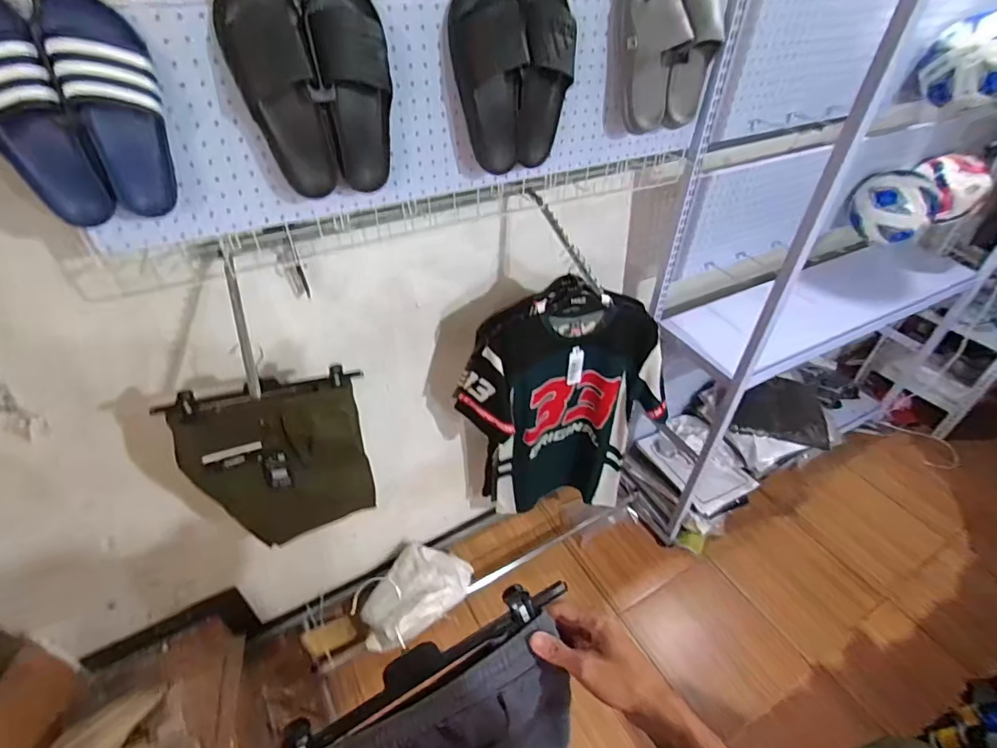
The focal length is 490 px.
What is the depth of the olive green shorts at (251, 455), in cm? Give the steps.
Endpoints: (153, 410), (356, 375)
True span ≈ 42.7 cm
Span in pixels = √((356 − 153)² + (410 − 375)²) = 206 px
Distance from the camera = focal length × true span ÷ span in pixels = 490 × 42.7 ÷ 206 = 101.6 cm
